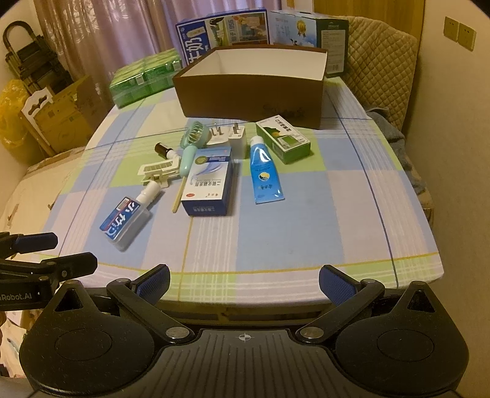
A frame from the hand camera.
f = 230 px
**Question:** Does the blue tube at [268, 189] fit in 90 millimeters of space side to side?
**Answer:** yes

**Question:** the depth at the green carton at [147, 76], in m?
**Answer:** Roughly 0.612 meters from the viewpoint.

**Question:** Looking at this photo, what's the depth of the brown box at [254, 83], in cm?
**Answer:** The camera is 40.9 centimeters from the brown box at [254, 83].

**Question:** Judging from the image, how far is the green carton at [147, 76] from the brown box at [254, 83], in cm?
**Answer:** Straight line: 44.0 centimeters.

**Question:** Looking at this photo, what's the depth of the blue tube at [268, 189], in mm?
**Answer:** About 368 millimeters from the camera.

